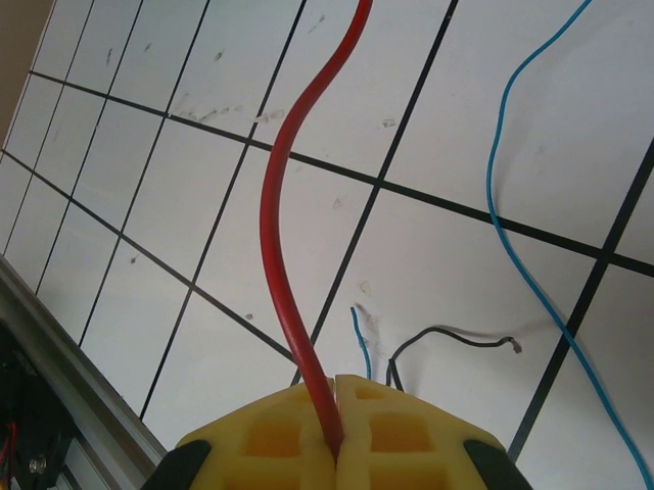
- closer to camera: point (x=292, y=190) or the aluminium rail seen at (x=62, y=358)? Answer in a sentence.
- That's point (x=292, y=190).
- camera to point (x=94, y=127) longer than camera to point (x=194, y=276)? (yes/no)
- yes
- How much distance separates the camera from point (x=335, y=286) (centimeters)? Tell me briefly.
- Roughly 20.4 centimetres from the viewpoint.
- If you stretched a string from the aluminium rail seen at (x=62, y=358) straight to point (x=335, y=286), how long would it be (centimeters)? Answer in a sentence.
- It comes to 26.8 centimetres.
